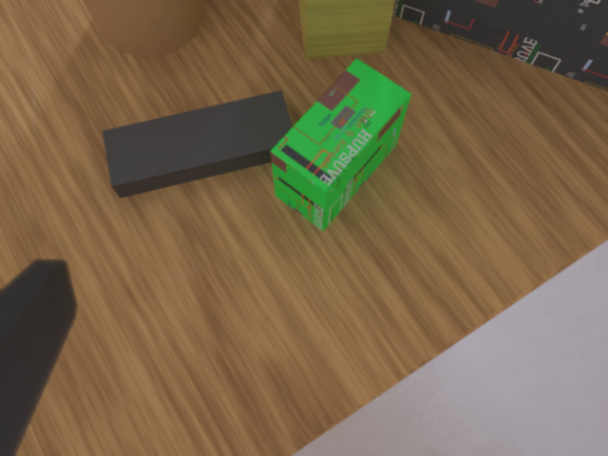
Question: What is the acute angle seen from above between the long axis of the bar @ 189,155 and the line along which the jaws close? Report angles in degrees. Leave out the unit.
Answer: 15

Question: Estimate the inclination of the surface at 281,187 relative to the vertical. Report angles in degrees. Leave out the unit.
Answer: 0

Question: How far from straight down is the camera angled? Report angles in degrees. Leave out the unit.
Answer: 21

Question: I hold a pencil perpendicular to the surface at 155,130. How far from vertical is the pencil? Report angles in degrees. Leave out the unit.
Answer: 0

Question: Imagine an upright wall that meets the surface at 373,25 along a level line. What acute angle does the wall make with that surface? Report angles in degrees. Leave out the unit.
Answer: 0

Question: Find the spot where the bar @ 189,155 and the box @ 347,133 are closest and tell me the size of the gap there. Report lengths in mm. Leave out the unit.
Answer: 6

